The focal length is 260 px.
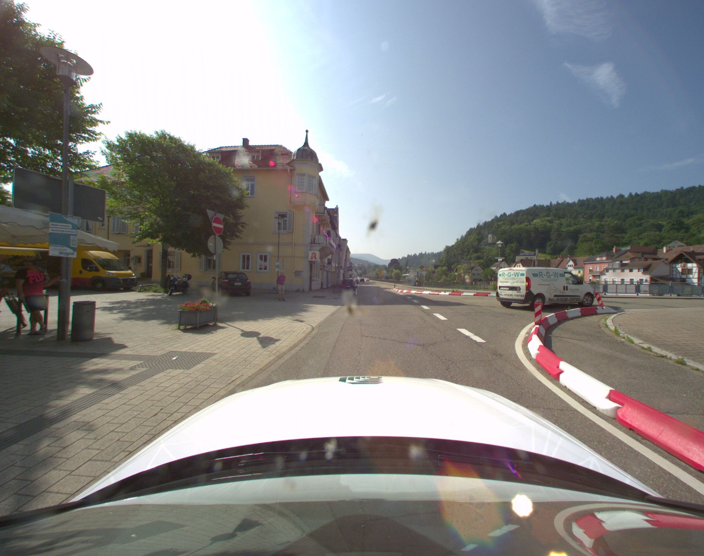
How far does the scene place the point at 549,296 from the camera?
11.3 meters

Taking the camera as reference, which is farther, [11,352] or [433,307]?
[433,307]

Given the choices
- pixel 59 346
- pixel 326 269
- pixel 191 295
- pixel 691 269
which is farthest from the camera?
pixel 691 269

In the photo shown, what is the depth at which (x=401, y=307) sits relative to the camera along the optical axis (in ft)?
40.6

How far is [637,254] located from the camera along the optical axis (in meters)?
77.7

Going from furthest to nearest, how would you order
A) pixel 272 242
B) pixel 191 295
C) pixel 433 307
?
pixel 272 242, pixel 191 295, pixel 433 307

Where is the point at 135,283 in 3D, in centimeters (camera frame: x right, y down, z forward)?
(-1442, 44, 1713)

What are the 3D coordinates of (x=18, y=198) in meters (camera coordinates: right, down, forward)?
(-8.35, -1.91, 6.50)

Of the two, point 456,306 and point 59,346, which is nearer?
point 59,346

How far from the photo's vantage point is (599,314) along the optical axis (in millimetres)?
9711

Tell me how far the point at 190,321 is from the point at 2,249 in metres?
16.0

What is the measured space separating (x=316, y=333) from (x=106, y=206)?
7.71 m

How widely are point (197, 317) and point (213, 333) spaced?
851 mm

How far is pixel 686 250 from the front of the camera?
220 ft

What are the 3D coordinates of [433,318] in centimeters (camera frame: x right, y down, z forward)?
(270, 145, 927)

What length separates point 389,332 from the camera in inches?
278

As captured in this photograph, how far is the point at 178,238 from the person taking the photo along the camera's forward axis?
15427 millimetres

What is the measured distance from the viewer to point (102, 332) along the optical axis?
622 centimetres

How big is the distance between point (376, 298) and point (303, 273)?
7.54m

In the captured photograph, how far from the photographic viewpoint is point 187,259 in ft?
77.0

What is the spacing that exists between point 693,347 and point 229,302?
52.2 ft

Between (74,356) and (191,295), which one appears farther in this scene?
(191,295)

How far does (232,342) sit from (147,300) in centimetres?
1072
